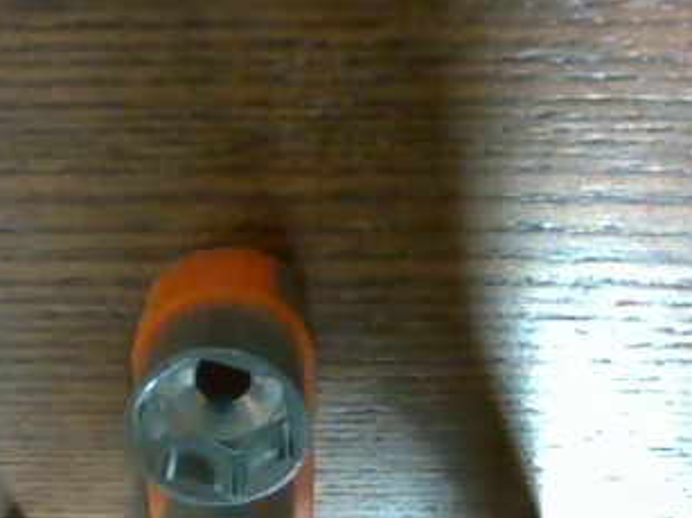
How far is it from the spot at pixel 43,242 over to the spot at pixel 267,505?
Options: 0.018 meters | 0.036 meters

0.036 meters

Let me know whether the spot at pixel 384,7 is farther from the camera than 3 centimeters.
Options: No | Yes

Yes

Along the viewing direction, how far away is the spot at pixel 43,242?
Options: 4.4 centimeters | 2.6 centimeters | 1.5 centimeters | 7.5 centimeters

7.5 centimeters

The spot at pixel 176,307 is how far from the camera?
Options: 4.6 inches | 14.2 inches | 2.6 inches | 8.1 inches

2.6 inches

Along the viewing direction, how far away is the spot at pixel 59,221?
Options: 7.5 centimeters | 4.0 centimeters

7.5 centimeters

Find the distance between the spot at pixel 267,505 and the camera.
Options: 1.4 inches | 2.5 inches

2.5 inches

